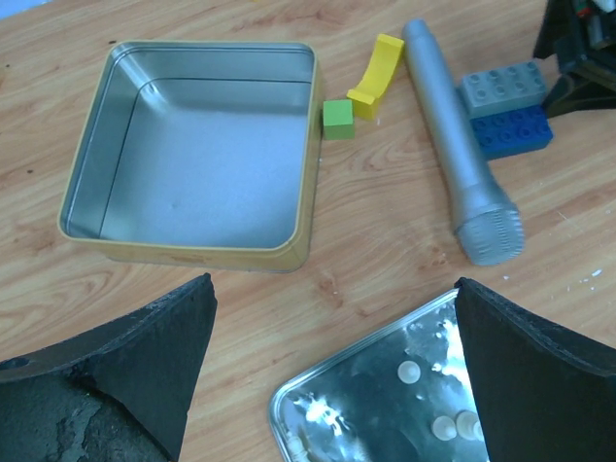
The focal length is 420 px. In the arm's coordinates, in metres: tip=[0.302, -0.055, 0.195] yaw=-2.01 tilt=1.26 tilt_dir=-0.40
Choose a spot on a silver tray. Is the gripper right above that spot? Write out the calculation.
Silver tray: at (353, 417)
Going straight down, the gripper lands at: (359, 344)
Gap right in the picture: about -0.005 m
Gap up in the picture: about -0.051 m
Picture right, in the arm's axes = (cos(yaw), sin(yaw)) = (cos(-2.01), sin(-2.01)) = (-0.425, -0.905)
Picture up, in the arm's axes = (-sin(yaw), cos(yaw)) = (0.905, -0.425)
Move = gap right * picture right + gap up * picture up = -0.005 * (-0.425, -0.905) + (-0.051) * (0.905, -0.425) = (-0.044, 0.026) m
Goal = tip + move = (0.302, -0.055) + (-0.044, 0.026) = (0.258, -0.029) m
Length of the move = sqrt((-0.044)^2 + 0.026^2) = 0.051 m
Lined up (within 0.02 m)? 0.051 >= 0.02, so no
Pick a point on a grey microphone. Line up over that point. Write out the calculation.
Grey microphone: at (484, 209)
Going straight down, the gripper lands at: (359, 344)
Gap right in the picture: about 0.092 m
Gap up in the picture: about 0.089 m
Picture right, in the arm's axes = (cos(yaw), sin(yaw)) = (cos(-2.01), sin(-2.01)) = (-0.425, -0.905)
Picture up, in the arm's axes = (-sin(yaw), cos(yaw)) = (0.905, -0.425)
Move = gap right * picture right + gap up * picture up = 0.092 * (-0.425, -0.905) + 0.089 * (0.905, -0.425) = (0.041, -0.121) m
Goal = tip + move = (0.302, -0.055) + (0.041, -0.121) = (0.343, -0.176) m
Length of the move = sqrt(0.041^2 + (-0.121)^2) = 0.128 m
Already lined up (within 0.02 m)? 0.128 >= 0.02, so no
